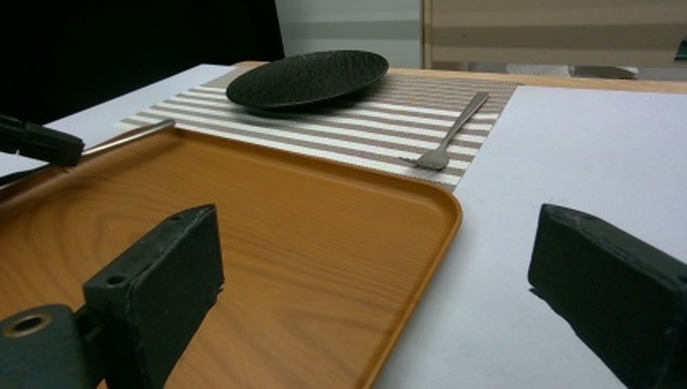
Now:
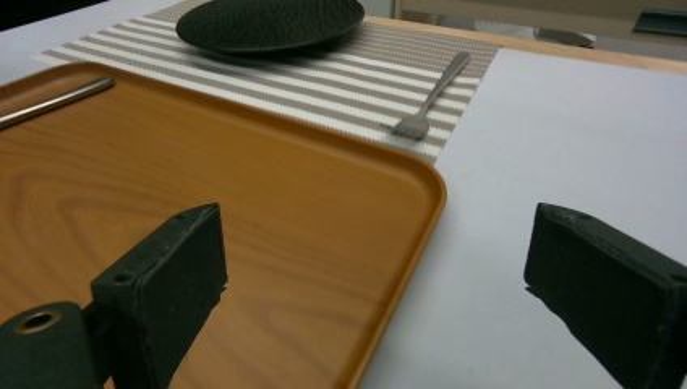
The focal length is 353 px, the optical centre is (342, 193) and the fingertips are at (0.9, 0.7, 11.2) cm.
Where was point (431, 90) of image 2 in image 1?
[450, 127]
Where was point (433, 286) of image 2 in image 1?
[451, 298]
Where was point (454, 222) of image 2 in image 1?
[472, 242]
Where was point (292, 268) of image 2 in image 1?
[321, 284]
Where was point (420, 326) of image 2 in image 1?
[438, 333]
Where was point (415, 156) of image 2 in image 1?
[434, 185]
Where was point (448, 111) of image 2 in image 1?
[467, 144]
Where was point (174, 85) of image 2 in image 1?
[223, 137]
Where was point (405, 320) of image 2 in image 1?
[424, 328]
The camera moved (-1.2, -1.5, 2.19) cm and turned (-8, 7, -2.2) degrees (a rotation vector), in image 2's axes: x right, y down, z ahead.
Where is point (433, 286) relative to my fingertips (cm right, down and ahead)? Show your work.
In image 1: (451, 298)
Lens distortion: small
Corrected for the turn = (451, 298) rotated by (8, -7, 2.2) degrees = (400, 247)
Parallax in y = 247 - 286 = -39 px
Pixels from centre = 247 - 193 = 54 px
Depth = (focal length * move down - pixels from centre * move ahead) / parallax = (353 * (-1.5) - 54 * 2.19) / (-39) = (-529.5 - 118.26) / (-39) = -647.76 / (-39) = 16.6 cm
Right of the camera = (x - centre x) * depth / focal length = (433 - 342) * 16.6 / 353 = 4.3 cm
Down from the camera = (y - centre y) * depth / focal length = (286 - 193) * 16.6 / 353 = 4.4 cm
From the fingertips = (right, down, depth) - fingertips = (4.3, 4.4, 16.6) - (0.9, 0.7, 11.2) = (3.4, 3.7, 5.4) cm
Is that point where the fingertips would close? no
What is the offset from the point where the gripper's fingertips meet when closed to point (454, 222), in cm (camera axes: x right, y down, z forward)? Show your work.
In image 1: (472, 242)
Lens distortion: small
Corrected for the turn = (472, 242) rotated by (8, -7, 2.2) degrees = (423, 195)
Parallax in x = 423 - 454 = -31 px
Pixels from centre = 423 - 342 = 81 px
Depth = (focal length * move right - pixels from centre * move ahead) / parallax = (353 * (-1.2) - 81 * 2.19) / (-31) = (-423.6 - 177.39) / (-31) = -600.99 / (-31) = 19.4 cm
Right of the camera = (x - centre x) * depth / focal length = (454 - 342) * 19.4 / 353 = 6.2 cm
Down from the camera = (y - centre y) * depth / focal length = (222 - 193) * 19.4 / 353 = 1.6 cm
From the fingertips = (right, down, depth) - fingertips = (6.2, 1.6, 19.4) - (0.9, 0.7, 11.2) = (5.3, 0.9, 8.2) cm
Is that point where the fingertips would close? no
